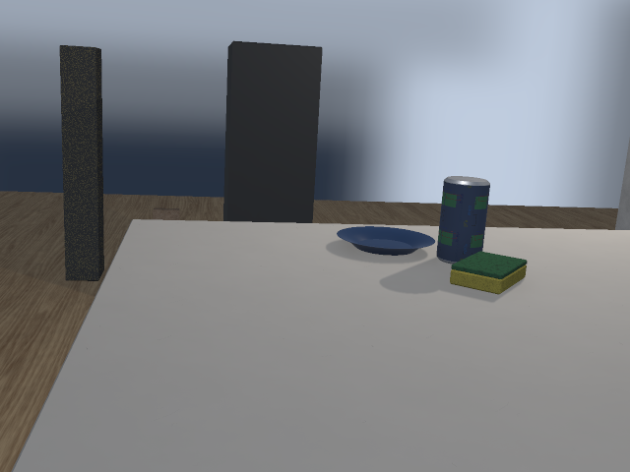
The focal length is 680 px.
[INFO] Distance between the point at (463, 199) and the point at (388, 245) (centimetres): 15.6
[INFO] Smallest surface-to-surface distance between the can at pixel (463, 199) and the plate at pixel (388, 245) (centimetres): 0.8
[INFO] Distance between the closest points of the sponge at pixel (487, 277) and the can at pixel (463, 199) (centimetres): 1.3
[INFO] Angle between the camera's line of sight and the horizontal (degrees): 13
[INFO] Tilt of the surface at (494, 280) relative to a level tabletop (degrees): 89
